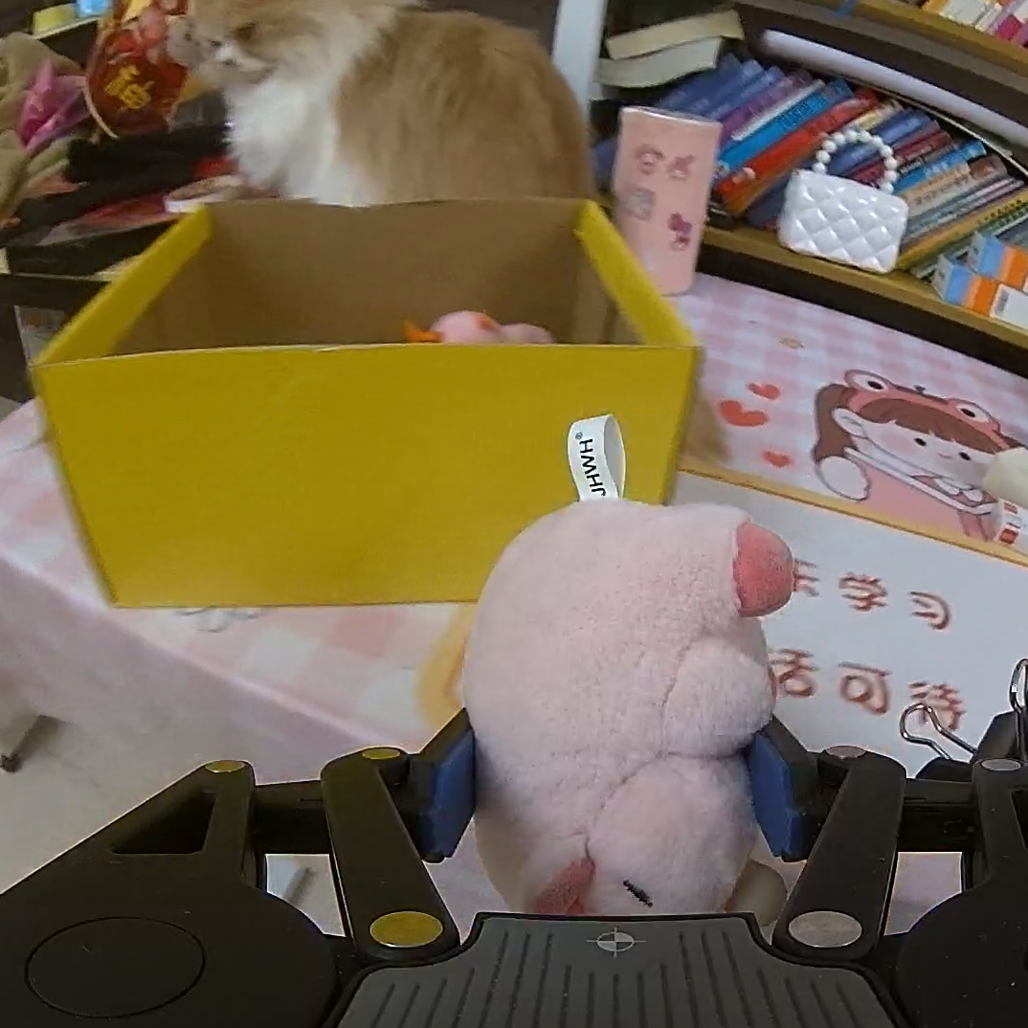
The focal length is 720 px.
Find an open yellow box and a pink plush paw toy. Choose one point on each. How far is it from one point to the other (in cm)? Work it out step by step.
Open yellow box: at (348, 462), depth ≈ 23.4 cm
Pink plush paw toy: at (616, 702), depth ≈ 12.2 cm
Difference across the image ≈ 10.9 cm
Depth difference = 23.4 − 12.2 = 11.2 cm
Distance = √(difference across the image² + depth difference²) = √(10.9² + 11.2²) = 15.6 cm
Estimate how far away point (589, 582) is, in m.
0.13
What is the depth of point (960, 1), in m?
0.51
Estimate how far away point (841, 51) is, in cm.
60.1
